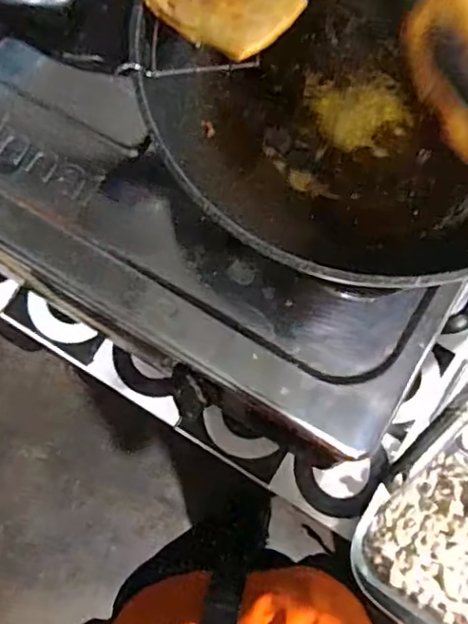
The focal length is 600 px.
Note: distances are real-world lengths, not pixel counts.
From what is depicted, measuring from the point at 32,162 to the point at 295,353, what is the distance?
0.831 feet

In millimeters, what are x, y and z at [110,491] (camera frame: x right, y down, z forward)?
(-259, 376, 1257)

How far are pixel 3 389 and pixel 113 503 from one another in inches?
13.32

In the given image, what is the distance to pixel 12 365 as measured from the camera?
1283 millimetres

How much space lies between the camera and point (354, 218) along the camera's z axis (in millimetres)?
438

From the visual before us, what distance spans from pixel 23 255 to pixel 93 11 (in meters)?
0.190

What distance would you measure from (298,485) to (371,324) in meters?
0.178

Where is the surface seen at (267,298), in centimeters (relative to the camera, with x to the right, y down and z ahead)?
(2.6, -1.1, 45.6)

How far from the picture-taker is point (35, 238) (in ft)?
1.515

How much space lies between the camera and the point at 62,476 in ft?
4.153

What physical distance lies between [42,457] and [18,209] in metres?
0.929

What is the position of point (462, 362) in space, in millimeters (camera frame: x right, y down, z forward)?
(206, 46, 543)

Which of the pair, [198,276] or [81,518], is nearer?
[198,276]

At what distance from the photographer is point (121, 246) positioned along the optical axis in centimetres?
45.6

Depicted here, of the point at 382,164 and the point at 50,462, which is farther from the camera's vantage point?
the point at 50,462

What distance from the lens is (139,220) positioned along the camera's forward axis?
0.461 metres

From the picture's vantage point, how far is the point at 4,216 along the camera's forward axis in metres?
0.464

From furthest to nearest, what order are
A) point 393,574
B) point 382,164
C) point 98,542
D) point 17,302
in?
point 98,542 > point 17,302 > point 393,574 > point 382,164

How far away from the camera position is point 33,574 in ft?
4.034

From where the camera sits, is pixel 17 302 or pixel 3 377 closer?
pixel 17 302

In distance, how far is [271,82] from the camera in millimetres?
450

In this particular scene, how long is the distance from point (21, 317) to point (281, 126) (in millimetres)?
303

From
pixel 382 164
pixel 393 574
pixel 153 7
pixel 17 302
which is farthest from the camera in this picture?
pixel 17 302
